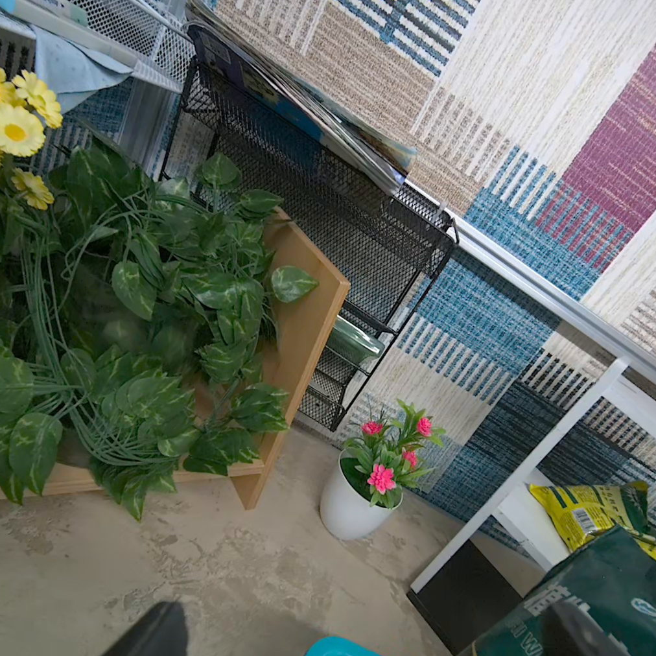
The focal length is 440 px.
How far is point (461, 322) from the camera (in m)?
0.684
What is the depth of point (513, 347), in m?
0.689
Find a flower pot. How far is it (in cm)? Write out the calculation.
Position in the image: (352, 518)
Edge pixels: (324, 488), (373, 531)
Size in pixels = sqrt((373 - 324)^2 + (531 - 488)^2) = 65 px
Actual size: about 8.2 cm
Depth = focal length * actual size / size in pixels = 440 * 8.2 / 65 = 55.5 cm
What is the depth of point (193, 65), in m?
0.458
